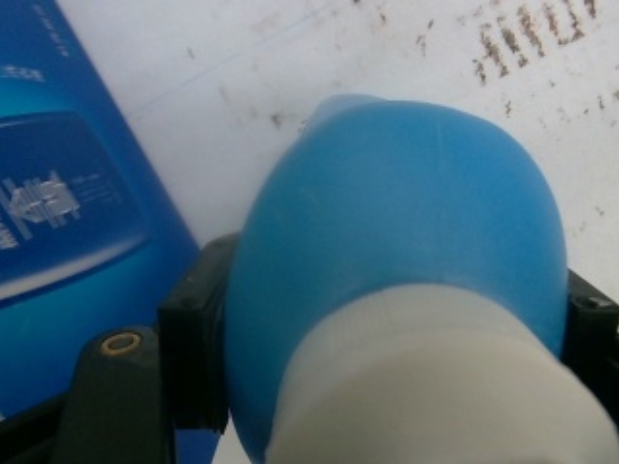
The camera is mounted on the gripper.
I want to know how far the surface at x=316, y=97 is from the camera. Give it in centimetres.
Roughly 23.6 cm
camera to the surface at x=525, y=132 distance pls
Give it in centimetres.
Roughly 23.8 cm
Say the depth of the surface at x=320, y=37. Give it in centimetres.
Roughly 22.8 cm
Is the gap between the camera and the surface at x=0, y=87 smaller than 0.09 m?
No
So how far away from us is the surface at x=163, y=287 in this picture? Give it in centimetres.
Roughly 20.0 cm
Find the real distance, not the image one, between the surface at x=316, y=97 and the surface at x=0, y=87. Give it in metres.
Roughly 0.143 m
